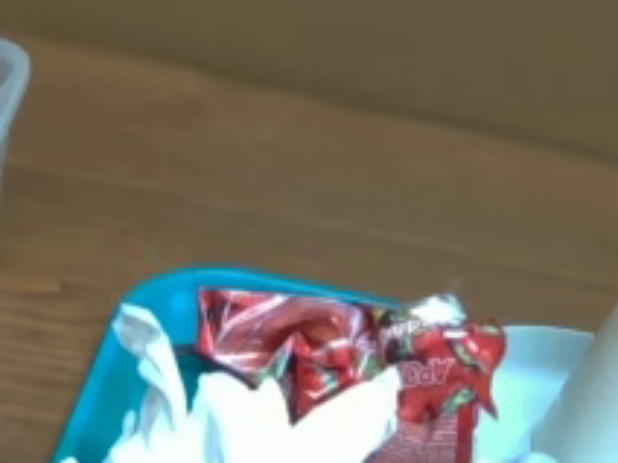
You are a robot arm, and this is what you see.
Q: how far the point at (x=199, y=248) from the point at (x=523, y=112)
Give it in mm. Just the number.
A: 272
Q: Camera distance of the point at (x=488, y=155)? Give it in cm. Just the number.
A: 59.2
